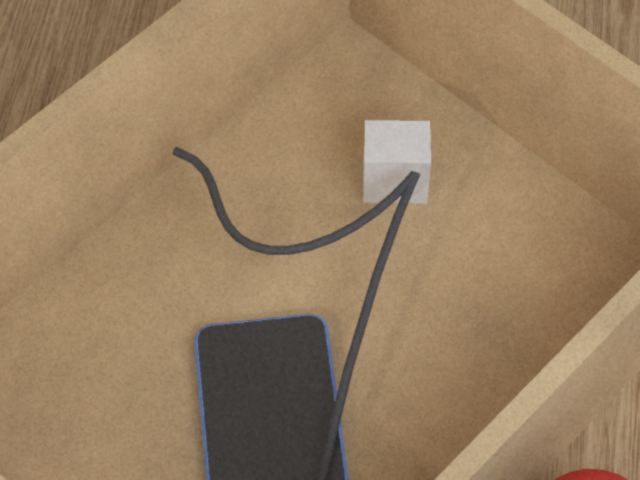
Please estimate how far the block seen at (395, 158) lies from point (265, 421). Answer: 16.9cm
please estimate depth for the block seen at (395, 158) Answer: 91.6cm
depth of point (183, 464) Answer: 86.4cm
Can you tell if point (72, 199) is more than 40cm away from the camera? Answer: yep
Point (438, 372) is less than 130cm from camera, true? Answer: yep
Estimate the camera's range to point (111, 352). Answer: 90.0cm
